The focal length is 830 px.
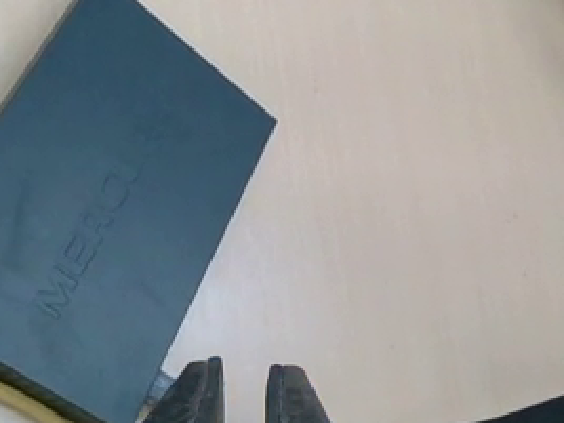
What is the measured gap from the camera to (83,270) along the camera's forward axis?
299 millimetres

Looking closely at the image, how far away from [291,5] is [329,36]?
27 millimetres

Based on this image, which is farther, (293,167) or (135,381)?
(293,167)

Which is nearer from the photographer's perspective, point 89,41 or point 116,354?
point 116,354

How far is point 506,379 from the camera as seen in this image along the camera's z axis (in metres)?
0.462

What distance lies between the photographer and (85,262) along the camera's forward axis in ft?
0.984

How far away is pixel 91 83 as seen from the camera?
0.321 metres

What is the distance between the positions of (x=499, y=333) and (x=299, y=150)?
163 mm

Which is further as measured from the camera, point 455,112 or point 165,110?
point 455,112

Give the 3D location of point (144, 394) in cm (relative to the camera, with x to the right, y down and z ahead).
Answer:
(-5.1, 6.8, 30.0)

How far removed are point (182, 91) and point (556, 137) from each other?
11.89 inches

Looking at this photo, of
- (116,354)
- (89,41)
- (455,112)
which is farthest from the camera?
(455,112)

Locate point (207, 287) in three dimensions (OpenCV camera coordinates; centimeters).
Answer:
(-3.3, 3.3, 35.8)

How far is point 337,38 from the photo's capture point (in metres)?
0.446

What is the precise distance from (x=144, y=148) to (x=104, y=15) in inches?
2.15

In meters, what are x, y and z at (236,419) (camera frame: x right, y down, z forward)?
(-0.020, 0.090, 0.350)

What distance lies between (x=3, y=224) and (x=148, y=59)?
0.095 meters

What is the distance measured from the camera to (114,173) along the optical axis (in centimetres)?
31.7

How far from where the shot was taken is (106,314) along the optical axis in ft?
0.983

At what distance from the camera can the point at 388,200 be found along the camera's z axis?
1.442 ft

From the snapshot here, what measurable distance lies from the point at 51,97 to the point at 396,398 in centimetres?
22.1

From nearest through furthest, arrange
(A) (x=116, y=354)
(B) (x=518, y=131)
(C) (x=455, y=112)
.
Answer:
(A) (x=116, y=354), (C) (x=455, y=112), (B) (x=518, y=131)

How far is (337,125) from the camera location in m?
0.430
